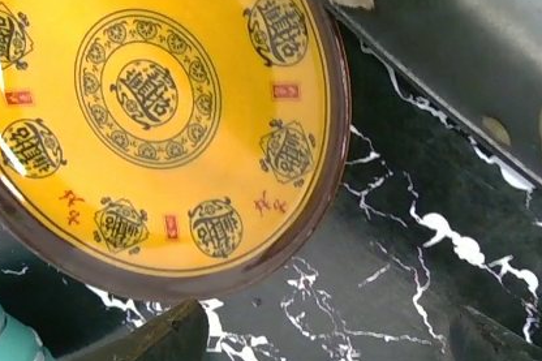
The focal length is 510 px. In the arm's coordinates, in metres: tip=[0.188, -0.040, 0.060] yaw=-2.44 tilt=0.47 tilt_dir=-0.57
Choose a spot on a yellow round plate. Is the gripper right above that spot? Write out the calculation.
Yellow round plate: pixel (140, 91)
Spot straight below the gripper: (352, 242)
Gap right in the image ≈ -0.078 m
Gap up in the image ≈ 0.055 m
Image right, in the arm's axes = (cos(yaw), sin(yaw)) = (cos(-2.44), sin(-2.44)) = (-0.764, -0.645)
Image up, in the arm's axes = (-sin(yaw), cos(yaw)) = (0.645, -0.764)
Move = gap right × image right + gap up × image up = -0.078 × (-0.764, -0.645) + 0.055 × (0.645, -0.764) = (0.095, 0.008) m
New position = tip + move = (0.188, -0.040) + (0.095, 0.008) = (0.283, -0.032) m
Length of the move = √(0.095² + 0.008²) = 0.095 m
Lined up (within 0.02 m)? 0.095 ≥ 0.02, so no
